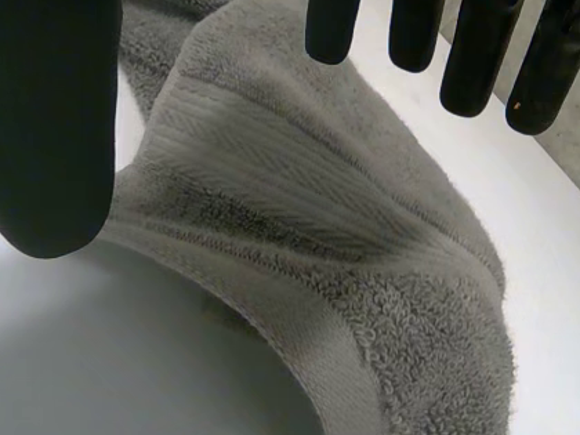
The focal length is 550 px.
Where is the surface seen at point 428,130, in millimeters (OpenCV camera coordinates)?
(120, -75, 462)

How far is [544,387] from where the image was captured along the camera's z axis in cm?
33.7

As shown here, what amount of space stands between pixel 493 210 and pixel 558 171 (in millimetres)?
253

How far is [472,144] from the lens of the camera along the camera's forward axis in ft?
1.660

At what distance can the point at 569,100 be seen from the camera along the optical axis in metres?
0.627

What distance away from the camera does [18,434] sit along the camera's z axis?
0.192 metres

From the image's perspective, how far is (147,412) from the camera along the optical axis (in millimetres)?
214

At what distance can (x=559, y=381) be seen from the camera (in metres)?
0.349

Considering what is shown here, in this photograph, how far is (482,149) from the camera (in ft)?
1.676

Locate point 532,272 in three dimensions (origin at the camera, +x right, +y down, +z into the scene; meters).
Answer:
(0.192, 0.044, 0.419)

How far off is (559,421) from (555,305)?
0.353ft

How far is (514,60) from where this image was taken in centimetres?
65.2

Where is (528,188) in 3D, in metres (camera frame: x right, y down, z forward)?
(0.237, -0.029, 0.526)

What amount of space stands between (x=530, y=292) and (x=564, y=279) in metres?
0.069

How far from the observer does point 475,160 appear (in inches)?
19.01

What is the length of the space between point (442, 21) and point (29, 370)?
0.653 meters
